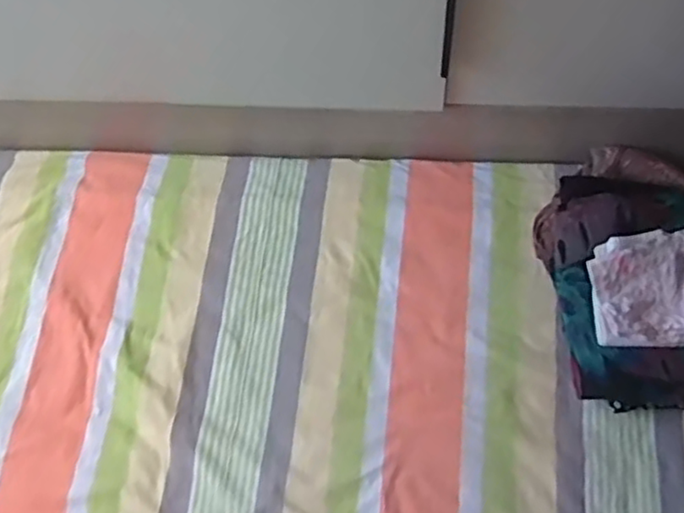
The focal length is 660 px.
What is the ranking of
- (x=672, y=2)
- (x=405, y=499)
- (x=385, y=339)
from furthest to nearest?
(x=385, y=339)
(x=405, y=499)
(x=672, y=2)

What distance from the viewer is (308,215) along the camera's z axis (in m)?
1.142

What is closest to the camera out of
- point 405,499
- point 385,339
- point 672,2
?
point 672,2

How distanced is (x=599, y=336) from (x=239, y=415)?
547mm

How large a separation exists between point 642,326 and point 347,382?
0.442m

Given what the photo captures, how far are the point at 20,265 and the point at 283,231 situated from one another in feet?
1.450

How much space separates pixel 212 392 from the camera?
1.029m

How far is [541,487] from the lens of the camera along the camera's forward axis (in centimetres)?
93.5

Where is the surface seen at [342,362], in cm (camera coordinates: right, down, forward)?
(0.2, 16.8, 104.0)

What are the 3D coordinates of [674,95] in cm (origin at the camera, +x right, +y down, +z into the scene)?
(50.1, -24.4, 98.8)

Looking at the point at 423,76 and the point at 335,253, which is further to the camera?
the point at 335,253

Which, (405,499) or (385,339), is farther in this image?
(385,339)

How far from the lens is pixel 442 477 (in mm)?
962

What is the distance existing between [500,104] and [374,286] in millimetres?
349

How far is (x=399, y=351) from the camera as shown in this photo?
1.038 m

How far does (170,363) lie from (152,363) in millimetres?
27

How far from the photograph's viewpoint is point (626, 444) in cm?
95.2

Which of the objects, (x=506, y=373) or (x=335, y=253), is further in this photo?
(x=335, y=253)

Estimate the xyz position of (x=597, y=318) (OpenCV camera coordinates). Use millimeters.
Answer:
(373, 90, 953)

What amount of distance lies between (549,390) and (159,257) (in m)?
0.666

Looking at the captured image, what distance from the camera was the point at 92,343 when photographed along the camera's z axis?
1079 millimetres

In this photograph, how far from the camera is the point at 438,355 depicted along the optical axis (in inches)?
40.63

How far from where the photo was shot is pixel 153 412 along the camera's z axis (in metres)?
1.018
